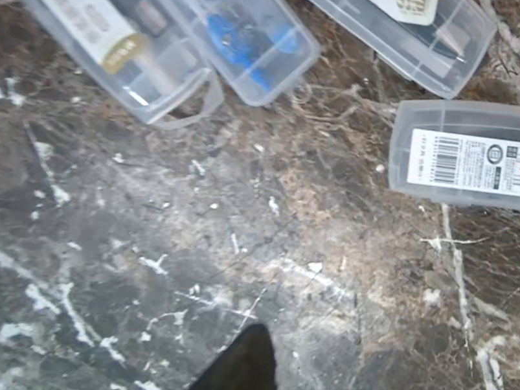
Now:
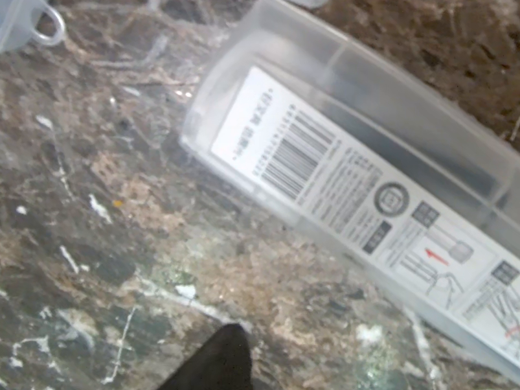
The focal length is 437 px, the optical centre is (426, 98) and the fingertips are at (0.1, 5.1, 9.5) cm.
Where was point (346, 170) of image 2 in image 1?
[470, 152]
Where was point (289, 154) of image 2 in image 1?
[443, 160]
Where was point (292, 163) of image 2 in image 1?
[446, 164]
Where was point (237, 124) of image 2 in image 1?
[415, 159]
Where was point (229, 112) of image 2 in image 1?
[409, 154]
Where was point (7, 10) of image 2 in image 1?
[281, 84]
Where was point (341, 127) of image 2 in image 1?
[460, 133]
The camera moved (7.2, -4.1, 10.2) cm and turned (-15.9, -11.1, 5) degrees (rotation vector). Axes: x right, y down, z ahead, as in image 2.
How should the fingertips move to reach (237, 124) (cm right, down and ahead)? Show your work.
Match in image 1: (415, 159)
Lens distortion: small
Without the rotation = (415, 159) rotated by (15.9, 11.1, -5) degrees = (501, 34)
Shift in x = 501 − 237 = 264 px
Pixels from centre = 501 − 426 = 75 px
Depth = (focal length × move right − pixels from centre × move ahead) ÷ shift = (437 × 7.2 − 75 × 10.2) ÷ 264 = (3146.4 − 765) ÷ 264 = 2381.4 ÷ 264 = 9.0 cm
Right of the camera = (x − centre x) × depth ÷ focal length = (237 − 426) × 9.0 ÷ 437 = -3.9 cm
Down from the camera = (y − centre y) × depth ÷ focal length = (124 − 98) × 9.0 ÷ 437 = 0.5 cm
From the fingertips = (right, down, depth) − fingertips = (-3.9, 0.5, 9.0) − (0.1, 5.1, 9.5) = (-4.0, -4.6, -0.5) cm
Between the fingers? no
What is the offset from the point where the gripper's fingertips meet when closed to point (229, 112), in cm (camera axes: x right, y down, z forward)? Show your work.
Match in image 1: (409, 154)
Lens distortion: small
Without the rotation = (409, 154) rotated by (15.9, 11.1, -5) degrees = (494, 29)
Shift in x = 494 − 229 = 265 px
Pixels from centre = 494 − 426 = 68 px
Depth = (focal length × move right − pixels from centre × move ahead) ÷ shift = (437 × 7.2 − 68 × 10.2) ÷ 265 = (3146.4 − 693.6) ÷ 265 = 2452.8 ÷ 265 = 9.3 cm
Right of the camera = (x − centre x) × depth ÷ focal length = (229 − 426) × 9.3 ÷ 437 = -4.2 cm
Down from the camera = (y − centre y) × depth ÷ focal length = (112 − 98) × 9.3 ÷ 437 = 0.3 cm
From the fingertips = (right, down, depth) − fingertips = (-4.2, 0.3, 9.3) − (0.1, 5.1, 9.5) = (-4.3, -4.8, -0.2) cm
Between the fingers? no
